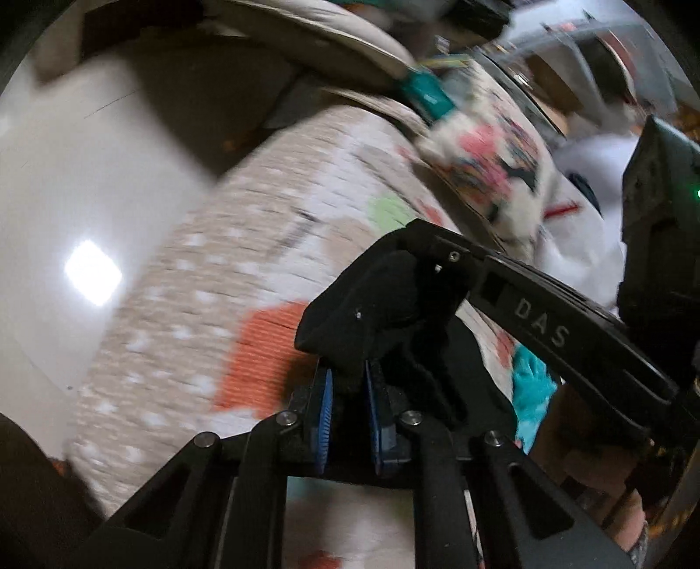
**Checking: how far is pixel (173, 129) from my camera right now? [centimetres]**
~46.5 centimetres

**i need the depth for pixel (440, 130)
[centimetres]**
~36.4 centimetres

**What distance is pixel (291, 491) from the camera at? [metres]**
~0.144 metres

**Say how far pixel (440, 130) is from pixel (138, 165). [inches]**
~24.1 inches

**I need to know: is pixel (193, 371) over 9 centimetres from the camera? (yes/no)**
Yes

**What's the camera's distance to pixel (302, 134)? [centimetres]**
~30.4 centimetres

